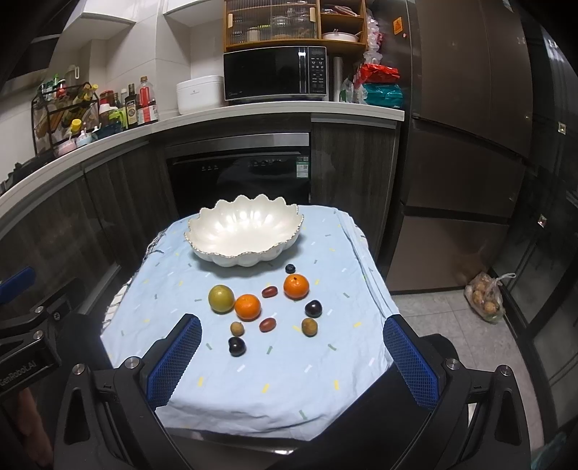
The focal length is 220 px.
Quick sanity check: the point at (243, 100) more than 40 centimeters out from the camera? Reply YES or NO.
YES
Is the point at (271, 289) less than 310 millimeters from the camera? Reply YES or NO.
NO
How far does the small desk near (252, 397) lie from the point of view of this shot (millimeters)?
249 millimeters
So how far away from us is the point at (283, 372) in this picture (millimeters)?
283 millimeters
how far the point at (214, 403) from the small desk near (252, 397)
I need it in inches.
2.2 inches
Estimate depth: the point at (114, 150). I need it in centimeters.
50.0 centimeters
